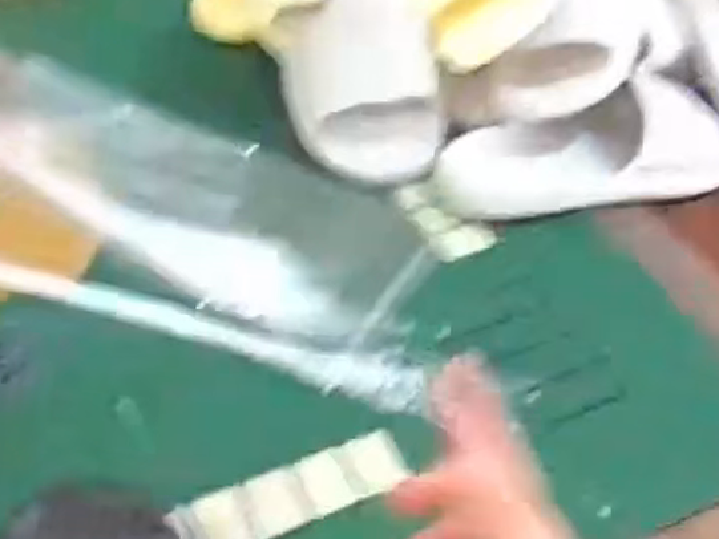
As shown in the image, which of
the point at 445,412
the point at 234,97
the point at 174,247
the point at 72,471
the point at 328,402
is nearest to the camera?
the point at 445,412

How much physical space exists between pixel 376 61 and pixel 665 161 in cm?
23.5

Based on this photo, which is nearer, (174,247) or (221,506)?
(221,506)

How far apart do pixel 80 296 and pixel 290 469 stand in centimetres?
22.5

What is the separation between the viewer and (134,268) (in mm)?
716

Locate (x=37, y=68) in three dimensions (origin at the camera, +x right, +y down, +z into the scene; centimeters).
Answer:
(-28.6, -17.9, 86.0)

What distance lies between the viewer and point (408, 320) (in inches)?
25.63

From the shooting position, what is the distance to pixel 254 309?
676 millimetres

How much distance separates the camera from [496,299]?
0.685 meters

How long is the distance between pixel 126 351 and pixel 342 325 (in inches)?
5.60

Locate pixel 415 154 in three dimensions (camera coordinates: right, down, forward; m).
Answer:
(0.043, -0.089, 0.760)

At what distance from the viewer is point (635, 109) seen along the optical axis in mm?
748

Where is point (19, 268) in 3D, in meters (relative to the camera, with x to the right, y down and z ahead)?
(-0.246, -0.001, 0.705)

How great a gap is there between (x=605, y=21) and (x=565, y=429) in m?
0.341

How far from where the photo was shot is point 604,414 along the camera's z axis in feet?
1.989

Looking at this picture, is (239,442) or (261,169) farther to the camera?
(261,169)

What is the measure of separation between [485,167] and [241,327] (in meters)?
0.232

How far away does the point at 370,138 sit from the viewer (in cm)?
76.4

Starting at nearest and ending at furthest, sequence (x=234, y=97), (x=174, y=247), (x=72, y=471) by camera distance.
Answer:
(x=72, y=471) < (x=174, y=247) < (x=234, y=97)

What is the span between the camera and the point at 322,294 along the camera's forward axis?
0.680 m

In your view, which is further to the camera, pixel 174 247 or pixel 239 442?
pixel 174 247

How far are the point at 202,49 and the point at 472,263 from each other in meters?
0.350

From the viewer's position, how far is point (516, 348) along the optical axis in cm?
65.0
